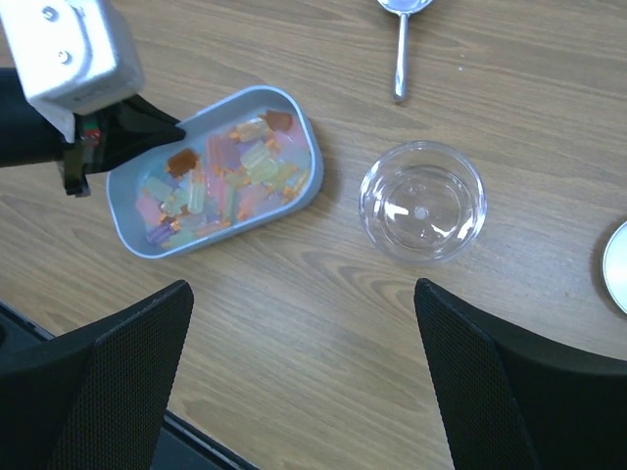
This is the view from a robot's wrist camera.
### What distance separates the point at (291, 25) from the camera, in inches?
14.1 in

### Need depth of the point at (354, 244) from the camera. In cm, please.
32.3 cm

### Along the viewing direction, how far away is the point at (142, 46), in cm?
40.5 cm

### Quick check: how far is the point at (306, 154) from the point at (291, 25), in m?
0.130 m

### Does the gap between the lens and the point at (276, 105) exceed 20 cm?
yes

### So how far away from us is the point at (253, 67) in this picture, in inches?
14.4 in

